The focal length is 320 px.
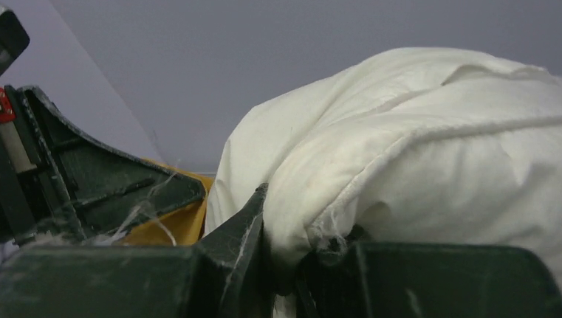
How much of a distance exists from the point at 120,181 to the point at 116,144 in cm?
72.5

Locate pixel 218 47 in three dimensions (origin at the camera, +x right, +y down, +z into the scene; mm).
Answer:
(-132, -235, 671)

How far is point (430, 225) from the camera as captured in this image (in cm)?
10.0

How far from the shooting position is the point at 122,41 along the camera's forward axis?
732mm

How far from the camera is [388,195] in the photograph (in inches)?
3.77

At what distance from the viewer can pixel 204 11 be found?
623 mm

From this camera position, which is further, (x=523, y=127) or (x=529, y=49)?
(x=529, y=49)

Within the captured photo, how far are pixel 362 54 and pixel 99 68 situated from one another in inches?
25.64

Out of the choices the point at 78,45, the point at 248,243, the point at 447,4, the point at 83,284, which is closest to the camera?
the point at 83,284

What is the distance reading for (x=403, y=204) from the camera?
0.10 meters

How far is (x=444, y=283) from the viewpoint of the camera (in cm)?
3.1

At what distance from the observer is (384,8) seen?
0.53 metres

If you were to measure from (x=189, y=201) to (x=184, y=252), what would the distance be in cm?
19.6

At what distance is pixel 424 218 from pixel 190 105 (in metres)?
0.78

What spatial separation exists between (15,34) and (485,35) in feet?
1.98

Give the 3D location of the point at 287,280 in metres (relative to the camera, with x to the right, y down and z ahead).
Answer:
(0.002, 0.038, 0.099)

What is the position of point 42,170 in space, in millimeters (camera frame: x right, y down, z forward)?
(-131, 6, 178)

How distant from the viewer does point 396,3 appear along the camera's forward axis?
0.52 meters

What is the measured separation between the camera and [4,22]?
0.19m

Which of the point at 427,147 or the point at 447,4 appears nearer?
the point at 427,147

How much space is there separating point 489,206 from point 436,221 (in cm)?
1.7

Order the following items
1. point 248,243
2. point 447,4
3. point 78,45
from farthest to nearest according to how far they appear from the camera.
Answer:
point 78,45
point 447,4
point 248,243

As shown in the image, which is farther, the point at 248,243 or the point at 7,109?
the point at 7,109
